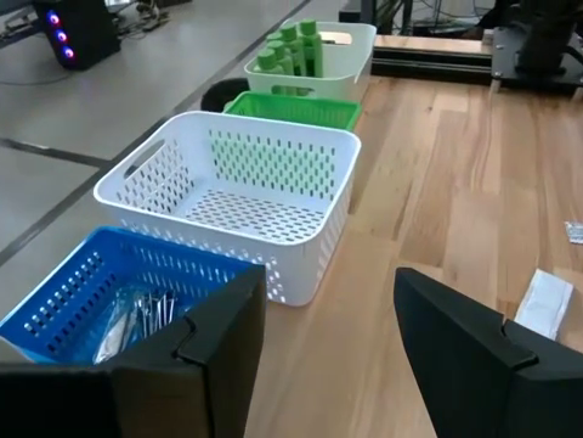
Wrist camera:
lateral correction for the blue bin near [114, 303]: left
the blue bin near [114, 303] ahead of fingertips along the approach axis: 0.19 meters
